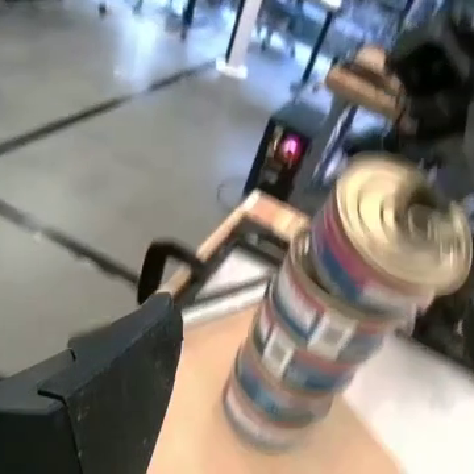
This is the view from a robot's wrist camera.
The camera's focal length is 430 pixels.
jaw alignment to the green-and-red-labelled tin seen at [341, 335]: 2.2 centimetres to the right, 7.5 centimetres down
forward reach from the gripper tips to the green-and-red-labelled tin seen at [341, 335]: 10.9 centimetres
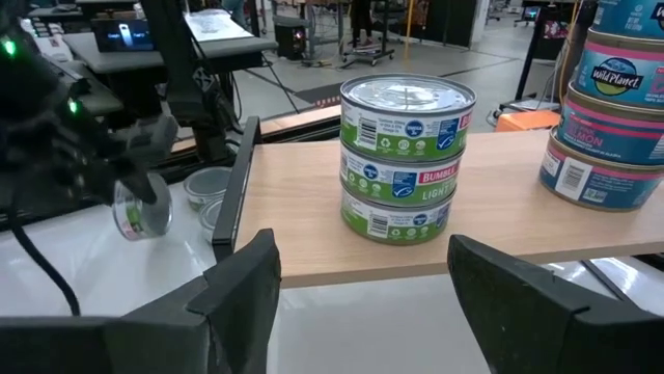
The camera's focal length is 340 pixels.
jaw alignment to the green-labelled tin seen at [407, 110]: 2.8 centimetres to the right, 3.1 centimetres up
forward reach from the gripper tips to the green-labelled tin seen at [407, 110]: 9.4 centimetres
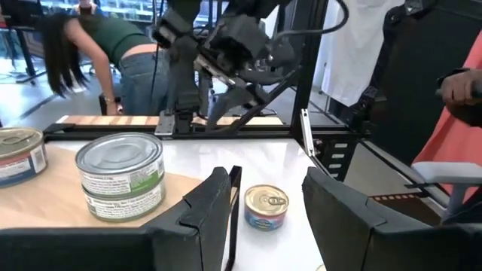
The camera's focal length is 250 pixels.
forward reach from the gripper tips to the tin seen at [24, 162]: 16.5 centimetres
